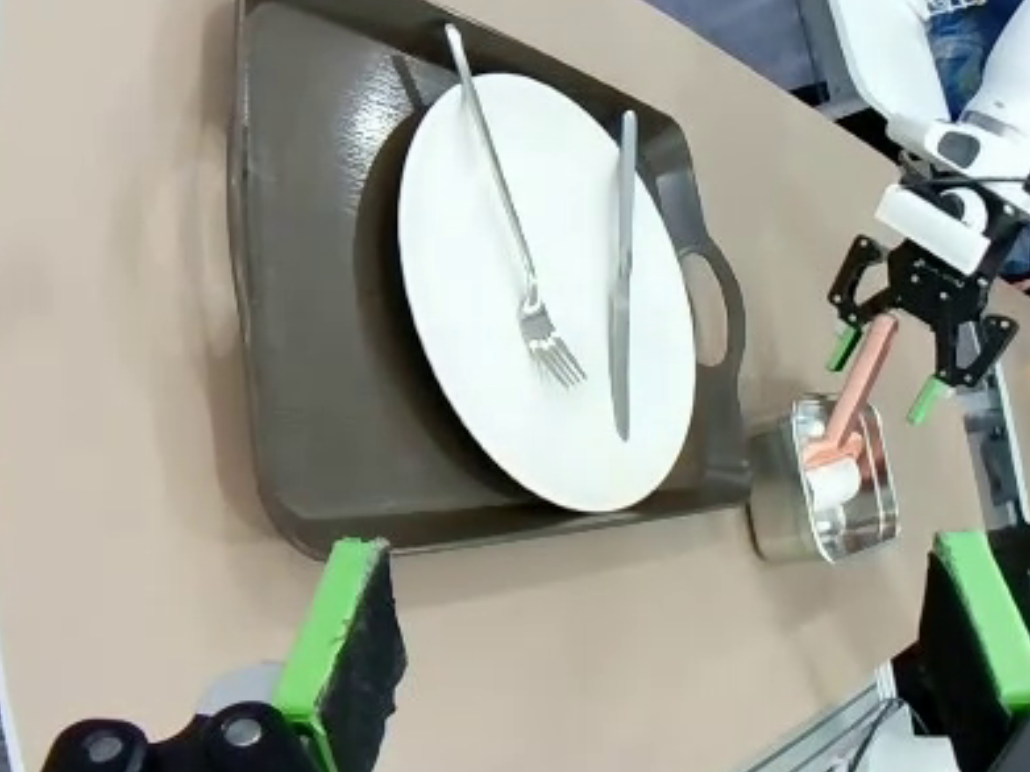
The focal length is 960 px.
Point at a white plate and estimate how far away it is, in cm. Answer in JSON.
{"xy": [541, 430], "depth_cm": 50.1}
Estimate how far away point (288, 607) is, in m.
0.357
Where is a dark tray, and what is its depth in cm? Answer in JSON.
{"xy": [362, 443], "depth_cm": 41.1}
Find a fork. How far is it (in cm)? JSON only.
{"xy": [554, 357], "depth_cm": 52.3}
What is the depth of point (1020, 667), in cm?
10.7
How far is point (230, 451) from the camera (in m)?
0.357
